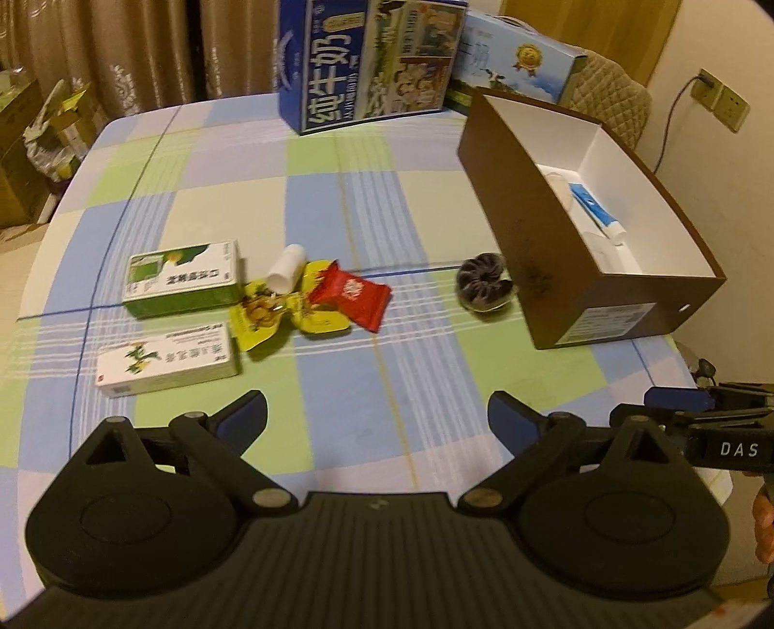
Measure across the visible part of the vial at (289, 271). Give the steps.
Actual size ≈ 2.6 cm
Edge pixels: (273, 264), (299, 276)
Size in the image = sqrt((299 - 273)^2 + (276 - 264)^2) = 29 px
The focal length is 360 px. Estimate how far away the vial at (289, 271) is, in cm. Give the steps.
Depth = focal length * actual size / size in the image = 360 * 2.6 / 29 = 32.3 cm
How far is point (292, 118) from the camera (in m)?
0.487
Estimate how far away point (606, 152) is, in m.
0.469
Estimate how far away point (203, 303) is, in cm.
30.5
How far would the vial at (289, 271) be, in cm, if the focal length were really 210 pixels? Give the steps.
Depth = focal length * actual size / size in the image = 210 * 2.6 / 29 = 18.8 cm
